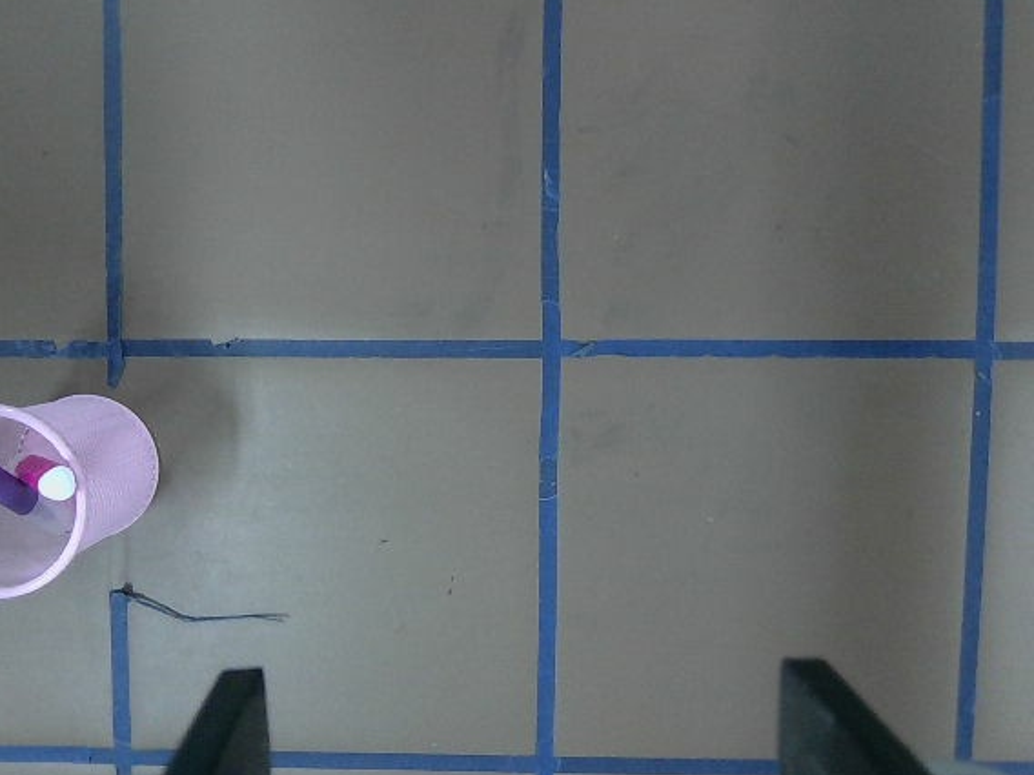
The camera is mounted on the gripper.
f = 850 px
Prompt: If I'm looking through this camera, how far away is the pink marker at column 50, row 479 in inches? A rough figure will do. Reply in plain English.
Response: It's about 15 in away.

